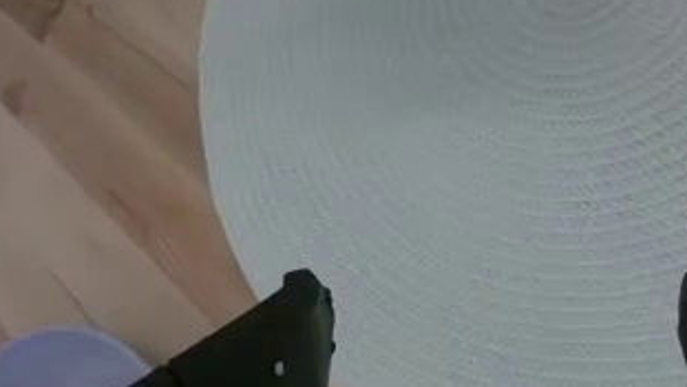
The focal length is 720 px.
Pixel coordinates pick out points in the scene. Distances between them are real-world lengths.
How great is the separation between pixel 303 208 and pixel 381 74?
0.210 feet

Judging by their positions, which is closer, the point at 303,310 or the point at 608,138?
the point at 303,310

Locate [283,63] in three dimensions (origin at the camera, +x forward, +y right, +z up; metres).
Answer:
(0.326, -0.025, 0.058)

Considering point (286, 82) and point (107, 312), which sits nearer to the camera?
point (286, 82)

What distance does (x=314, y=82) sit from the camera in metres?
0.313

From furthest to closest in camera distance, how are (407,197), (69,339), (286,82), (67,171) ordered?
(67,171)
(69,339)
(286,82)
(407,197)

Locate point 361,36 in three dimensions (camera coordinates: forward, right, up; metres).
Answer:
(0.303, 0.008, 0.066)

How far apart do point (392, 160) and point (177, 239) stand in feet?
0.387

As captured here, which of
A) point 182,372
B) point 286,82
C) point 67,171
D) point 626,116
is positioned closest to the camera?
point 182,372

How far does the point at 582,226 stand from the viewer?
9.14 inches

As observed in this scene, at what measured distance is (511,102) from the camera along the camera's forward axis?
255 mm

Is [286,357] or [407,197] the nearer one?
[286,357]

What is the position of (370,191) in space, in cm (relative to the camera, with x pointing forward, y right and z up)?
(28.5, 1.1, 0.1)

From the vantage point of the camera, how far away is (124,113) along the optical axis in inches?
15.15

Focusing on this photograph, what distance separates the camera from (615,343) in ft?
0.719

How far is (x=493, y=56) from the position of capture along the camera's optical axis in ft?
0.864

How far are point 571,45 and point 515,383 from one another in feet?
0.388

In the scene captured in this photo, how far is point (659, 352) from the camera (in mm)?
211

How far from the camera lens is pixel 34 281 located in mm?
402

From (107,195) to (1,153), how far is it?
104 mm

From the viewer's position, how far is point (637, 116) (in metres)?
0.227

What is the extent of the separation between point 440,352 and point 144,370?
0.141 meters

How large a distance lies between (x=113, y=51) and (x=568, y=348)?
0.289 meters
